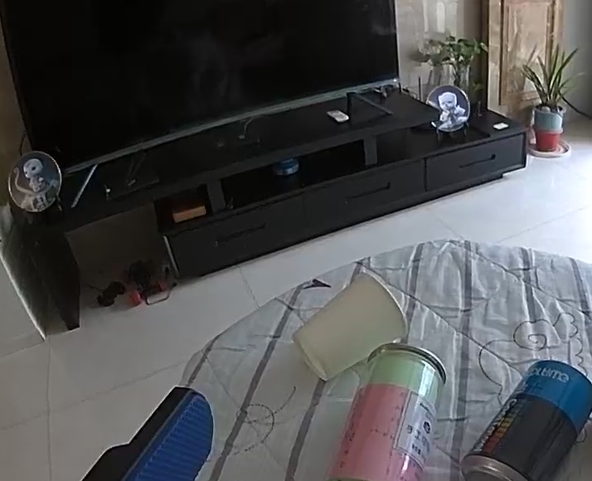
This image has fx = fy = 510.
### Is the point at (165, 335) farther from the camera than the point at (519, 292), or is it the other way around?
The point at (165, 335)

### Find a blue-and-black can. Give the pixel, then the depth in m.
(535, 437), 0.3 metres

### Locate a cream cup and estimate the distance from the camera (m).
(352, 325), 0.4 metres

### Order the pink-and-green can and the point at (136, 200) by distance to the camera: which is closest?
The pink-and-green can

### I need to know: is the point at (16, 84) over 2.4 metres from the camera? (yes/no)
No

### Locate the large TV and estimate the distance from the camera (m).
(199, 22), 1.6 metres

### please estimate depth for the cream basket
Cream basket not visible

